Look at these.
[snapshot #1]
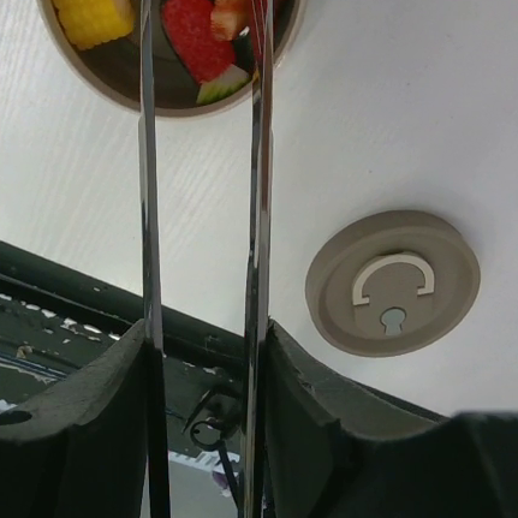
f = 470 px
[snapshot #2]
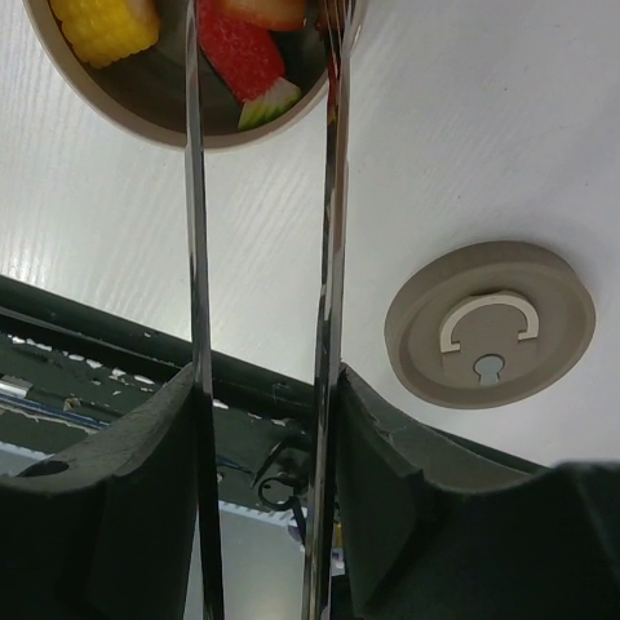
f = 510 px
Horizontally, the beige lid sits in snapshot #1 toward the right.
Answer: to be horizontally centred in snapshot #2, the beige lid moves left.
